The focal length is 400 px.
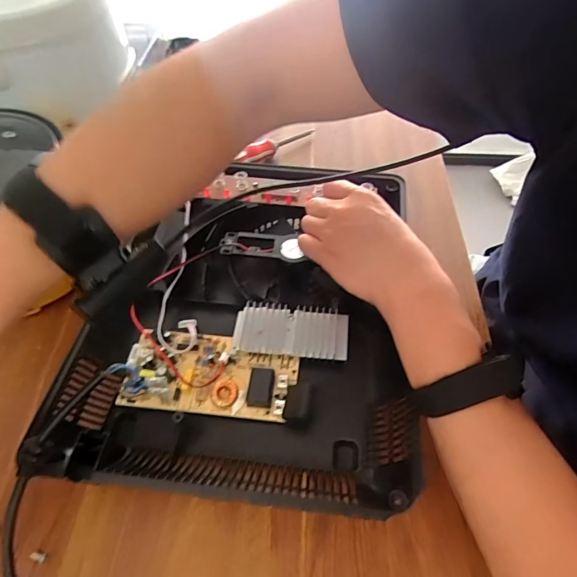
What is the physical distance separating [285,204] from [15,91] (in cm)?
28.7

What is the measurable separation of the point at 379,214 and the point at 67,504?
0.33 meters

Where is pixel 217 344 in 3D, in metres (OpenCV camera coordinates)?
(-0.064, 0.050, 0.367)

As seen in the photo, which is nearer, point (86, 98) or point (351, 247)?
point (351, 247)

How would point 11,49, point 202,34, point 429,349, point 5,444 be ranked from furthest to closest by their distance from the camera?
point 202,34 → point 11,49 → point 5,444 → point 429,349

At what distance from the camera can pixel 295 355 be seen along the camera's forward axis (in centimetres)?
34.6

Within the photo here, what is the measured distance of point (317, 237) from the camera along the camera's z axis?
364mm

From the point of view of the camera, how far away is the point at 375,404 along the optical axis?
333 millimetres

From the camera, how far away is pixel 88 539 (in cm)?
29.8

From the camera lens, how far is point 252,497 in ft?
0.86

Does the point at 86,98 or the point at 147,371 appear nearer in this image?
the point at 147,371

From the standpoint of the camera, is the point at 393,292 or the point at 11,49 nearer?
the point at 393,292

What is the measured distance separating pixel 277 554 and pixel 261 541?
0.55 inches

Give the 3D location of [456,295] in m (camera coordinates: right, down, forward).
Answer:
(0.128, 0.006, 0.303)

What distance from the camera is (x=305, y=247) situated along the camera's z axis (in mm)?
378

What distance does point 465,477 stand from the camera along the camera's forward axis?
0.843 feet

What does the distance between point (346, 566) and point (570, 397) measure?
0.20 m

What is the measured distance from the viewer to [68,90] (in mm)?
424

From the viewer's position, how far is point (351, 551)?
0.946ft

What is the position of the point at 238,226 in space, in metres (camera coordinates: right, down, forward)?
(-0.054, -0.067, 0.440)

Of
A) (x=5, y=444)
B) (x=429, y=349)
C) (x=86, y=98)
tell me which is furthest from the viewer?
(x=86, y=98)

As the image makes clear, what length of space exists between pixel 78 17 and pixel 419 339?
0.43 m

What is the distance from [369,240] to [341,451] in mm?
173
